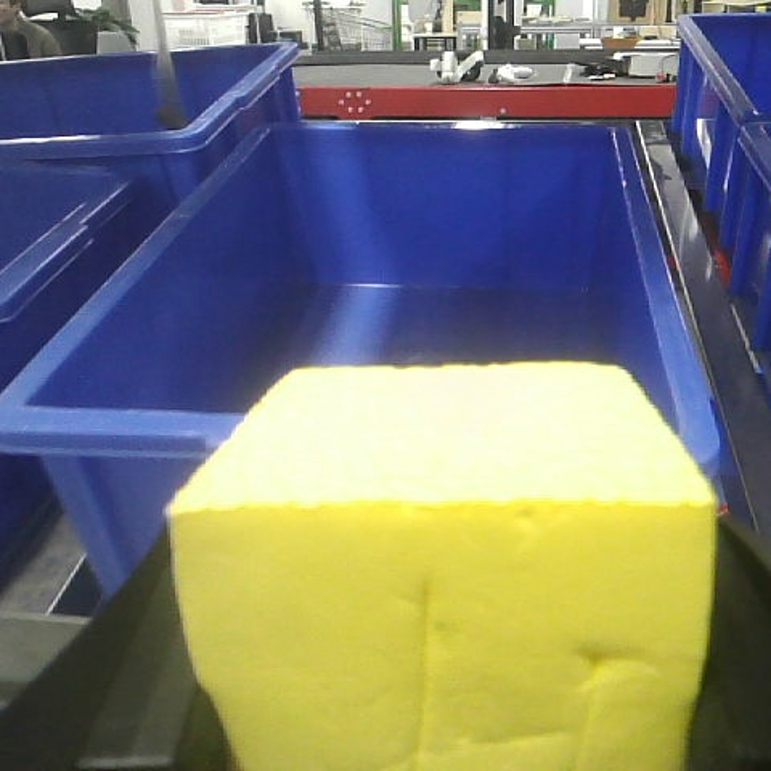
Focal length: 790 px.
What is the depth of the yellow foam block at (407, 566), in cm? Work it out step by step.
Real size ≈ 5.2 cm
Edges: (172, 566), (713, 566)
Size in pixels = 713 - 172 = 541 px
Distance from the camera = focal length * real size / size in pixels = 790 * 5.2 / 541 = 7.6 cm
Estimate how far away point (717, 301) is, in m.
0.779
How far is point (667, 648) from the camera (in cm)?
8.2
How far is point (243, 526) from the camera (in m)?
0.074
